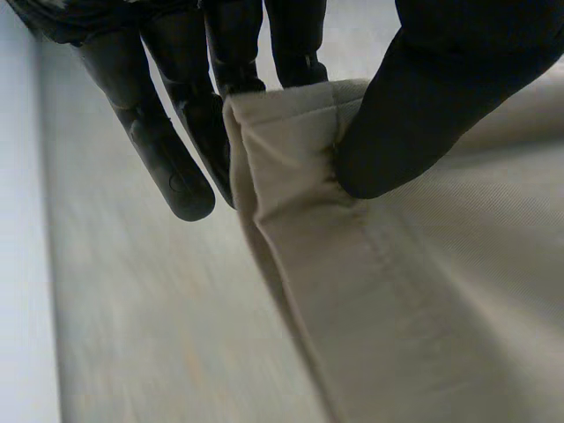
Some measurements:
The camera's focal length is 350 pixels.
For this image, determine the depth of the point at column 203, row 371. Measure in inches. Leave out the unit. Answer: 25.0
